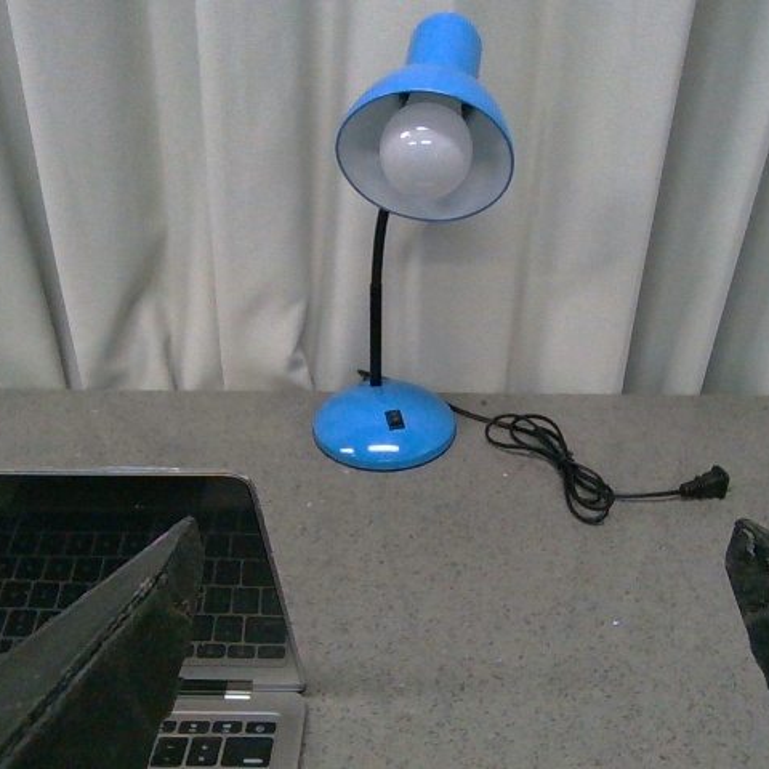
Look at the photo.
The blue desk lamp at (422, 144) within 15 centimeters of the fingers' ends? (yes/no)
no
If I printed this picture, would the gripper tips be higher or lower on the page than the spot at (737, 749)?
higher
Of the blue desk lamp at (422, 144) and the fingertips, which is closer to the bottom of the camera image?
the fingertips
